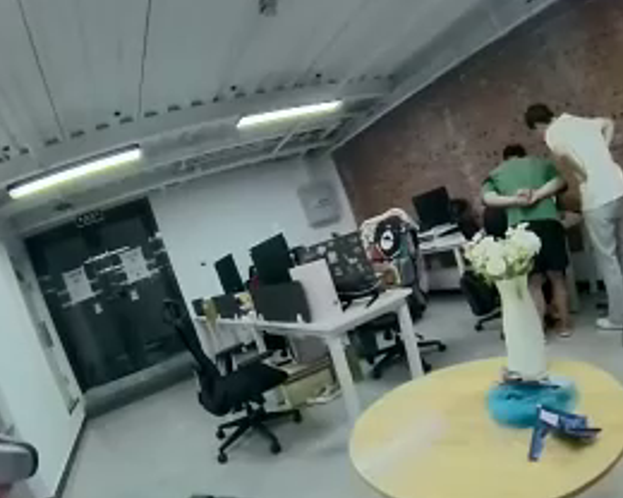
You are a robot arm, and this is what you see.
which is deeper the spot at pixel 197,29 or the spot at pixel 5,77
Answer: the spot at pixel 197,29
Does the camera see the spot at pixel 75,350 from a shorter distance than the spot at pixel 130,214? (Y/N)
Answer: Y
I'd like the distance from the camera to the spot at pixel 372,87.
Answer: about 4.50 m
